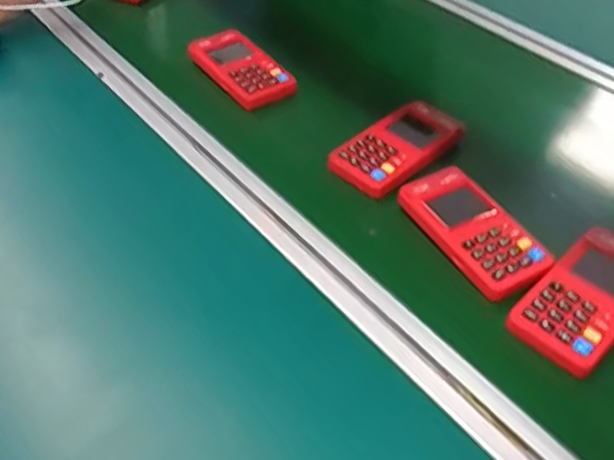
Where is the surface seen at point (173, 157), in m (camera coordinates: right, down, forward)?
(-0.145, -0.080, 0.721)

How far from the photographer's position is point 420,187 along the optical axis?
0.59 metres

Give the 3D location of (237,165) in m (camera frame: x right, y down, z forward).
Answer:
(-0.072, -0.068, 0.683)

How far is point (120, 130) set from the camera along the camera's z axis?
72.6 cm

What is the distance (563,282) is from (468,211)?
104mm

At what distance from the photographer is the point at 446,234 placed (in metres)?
0.57

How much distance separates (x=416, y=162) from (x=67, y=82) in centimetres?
41.5

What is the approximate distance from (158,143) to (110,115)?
0.06 metres

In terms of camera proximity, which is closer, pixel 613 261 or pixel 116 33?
pixel 613 261

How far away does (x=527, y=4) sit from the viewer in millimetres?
1059

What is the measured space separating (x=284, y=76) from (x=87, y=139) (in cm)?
22.7

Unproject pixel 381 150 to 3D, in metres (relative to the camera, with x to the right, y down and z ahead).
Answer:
(0.073, -0.078, 0.643)

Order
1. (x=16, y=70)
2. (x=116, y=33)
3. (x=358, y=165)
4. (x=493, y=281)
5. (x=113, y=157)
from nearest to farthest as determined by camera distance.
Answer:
(x=493, y=281) < (x=358, y=165) < (x=113, y=157) < (x=16, y=70) < (x=116, y=33)

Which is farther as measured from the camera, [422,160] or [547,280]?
[422,160]

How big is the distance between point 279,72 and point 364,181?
0.20 metres

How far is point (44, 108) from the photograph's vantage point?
2.430 feet

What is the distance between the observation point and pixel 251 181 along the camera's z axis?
67.1 centimetres

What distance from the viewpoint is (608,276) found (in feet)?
1.73

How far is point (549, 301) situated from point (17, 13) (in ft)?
2.35

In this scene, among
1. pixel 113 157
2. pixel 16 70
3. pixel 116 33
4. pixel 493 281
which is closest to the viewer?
pixel 493 281

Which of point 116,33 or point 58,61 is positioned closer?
point 58,61

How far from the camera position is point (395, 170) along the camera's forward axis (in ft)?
2.04

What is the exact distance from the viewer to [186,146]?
70.6 centimetres
